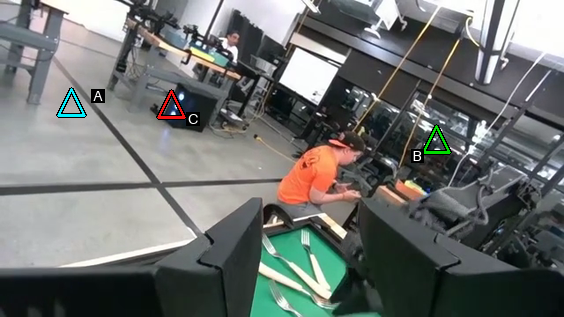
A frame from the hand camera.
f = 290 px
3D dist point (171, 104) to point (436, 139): 3.97 meters
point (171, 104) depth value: 3.31 meters
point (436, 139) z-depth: 4.55 meters
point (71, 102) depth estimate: 2.58 meters
